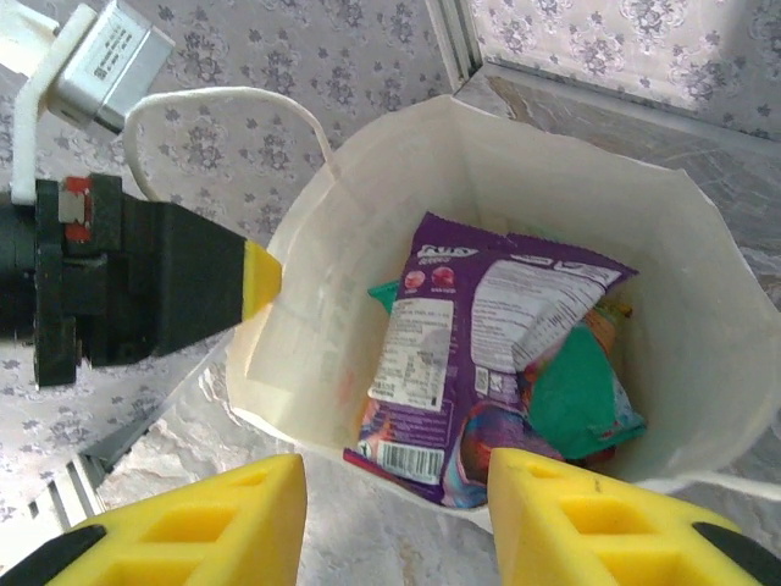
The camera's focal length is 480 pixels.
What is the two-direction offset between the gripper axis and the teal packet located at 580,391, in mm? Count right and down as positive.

+109, +98

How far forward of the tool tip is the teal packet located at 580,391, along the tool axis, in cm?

15.6

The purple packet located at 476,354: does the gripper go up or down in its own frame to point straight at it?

down

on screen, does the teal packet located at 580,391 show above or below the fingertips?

above

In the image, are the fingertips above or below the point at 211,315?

below

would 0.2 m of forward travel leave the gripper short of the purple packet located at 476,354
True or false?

false

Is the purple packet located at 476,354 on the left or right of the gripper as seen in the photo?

right

